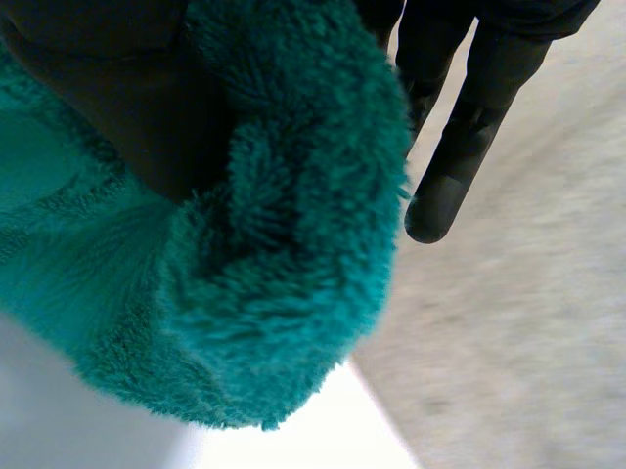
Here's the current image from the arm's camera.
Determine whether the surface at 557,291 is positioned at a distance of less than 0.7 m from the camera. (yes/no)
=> yes
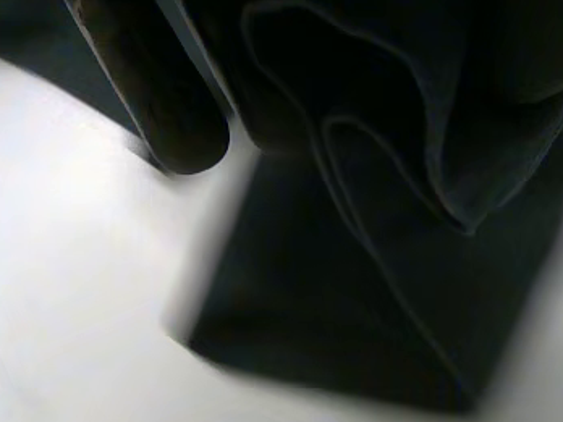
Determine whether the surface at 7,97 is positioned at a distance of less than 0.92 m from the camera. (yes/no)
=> yes
